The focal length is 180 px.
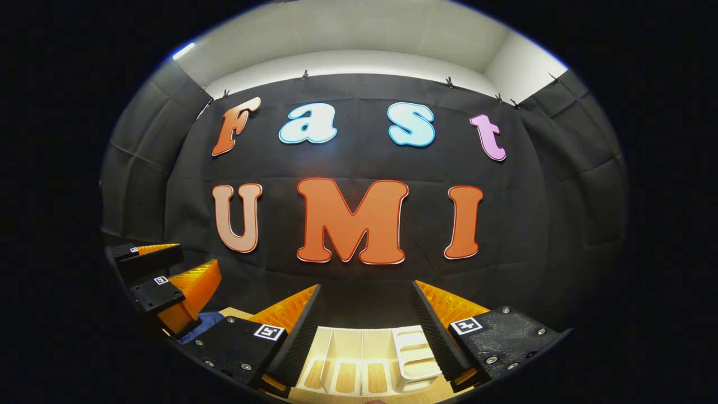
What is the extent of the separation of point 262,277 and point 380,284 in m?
0.435

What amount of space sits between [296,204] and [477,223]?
0.655 meters

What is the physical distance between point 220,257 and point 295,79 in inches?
39.44

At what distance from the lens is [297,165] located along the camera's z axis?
0.578 m

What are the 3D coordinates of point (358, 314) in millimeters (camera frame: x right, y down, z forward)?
(-7, 451, 572)

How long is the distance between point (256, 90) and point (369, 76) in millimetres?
569

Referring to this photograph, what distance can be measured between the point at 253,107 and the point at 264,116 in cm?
11.6

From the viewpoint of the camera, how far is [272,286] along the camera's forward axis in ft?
1.861

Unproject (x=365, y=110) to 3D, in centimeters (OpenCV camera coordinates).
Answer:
(2.0, -42.9, 60.8)

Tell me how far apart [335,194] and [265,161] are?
0.311 metres

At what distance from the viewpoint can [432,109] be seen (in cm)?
61.9

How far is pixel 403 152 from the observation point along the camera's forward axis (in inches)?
23.11

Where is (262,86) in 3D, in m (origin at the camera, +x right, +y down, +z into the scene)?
(-0.492, -0.700, 0.611)

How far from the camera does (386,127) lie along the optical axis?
0.600m

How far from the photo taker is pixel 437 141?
0.601 meters

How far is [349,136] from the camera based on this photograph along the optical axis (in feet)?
1.944

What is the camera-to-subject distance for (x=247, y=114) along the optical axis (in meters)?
0.603

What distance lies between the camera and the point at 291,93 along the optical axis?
2.056ft
